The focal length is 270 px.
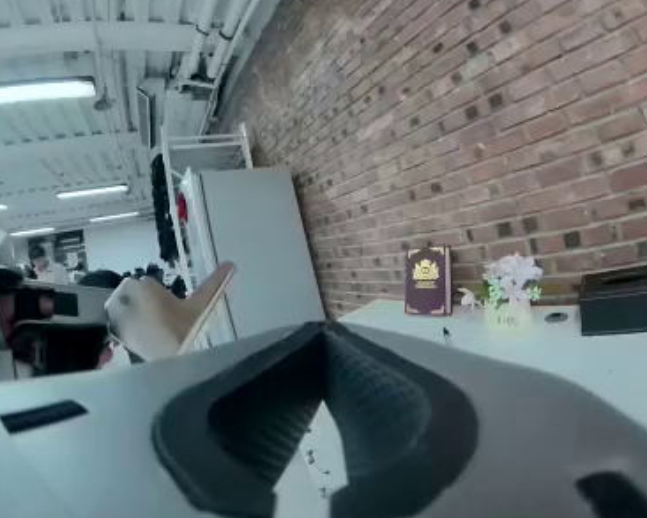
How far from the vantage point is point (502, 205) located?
661mm

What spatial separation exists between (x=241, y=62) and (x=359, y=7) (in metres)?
1.422

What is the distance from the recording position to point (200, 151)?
171.0cm

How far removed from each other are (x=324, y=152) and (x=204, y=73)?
5.031ft

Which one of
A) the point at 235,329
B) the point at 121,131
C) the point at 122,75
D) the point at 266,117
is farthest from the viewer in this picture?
the point at 121,131

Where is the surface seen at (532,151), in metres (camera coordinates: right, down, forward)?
(0.543, -0.247, 0.541)

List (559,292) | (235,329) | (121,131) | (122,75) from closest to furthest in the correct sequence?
(559,292) → (235,329) → (122,75) → (121,131)

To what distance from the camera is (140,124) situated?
235.3cm

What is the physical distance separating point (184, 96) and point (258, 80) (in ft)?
3.119

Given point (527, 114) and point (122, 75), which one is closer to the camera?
point (527, 114)

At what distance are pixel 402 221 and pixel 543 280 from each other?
0.510 meters

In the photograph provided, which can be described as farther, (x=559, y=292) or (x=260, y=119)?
(x=260, y=119)

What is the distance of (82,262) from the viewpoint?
3.468 metres

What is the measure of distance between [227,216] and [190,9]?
65.48 inches

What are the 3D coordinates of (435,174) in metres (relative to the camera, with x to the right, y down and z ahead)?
(0.369, -0.264, 0.798)

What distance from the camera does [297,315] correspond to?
4.606 feet

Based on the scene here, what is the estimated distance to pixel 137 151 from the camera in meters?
3.129

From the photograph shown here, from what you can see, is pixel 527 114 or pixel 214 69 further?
pixel 214 69

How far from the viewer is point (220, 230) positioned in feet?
3.895

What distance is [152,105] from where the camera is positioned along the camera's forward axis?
2.025 m

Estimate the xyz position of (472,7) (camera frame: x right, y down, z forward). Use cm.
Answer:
(43.8, -67.9, 47.9)

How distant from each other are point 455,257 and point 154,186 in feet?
6.266

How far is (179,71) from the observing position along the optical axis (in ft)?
5.749
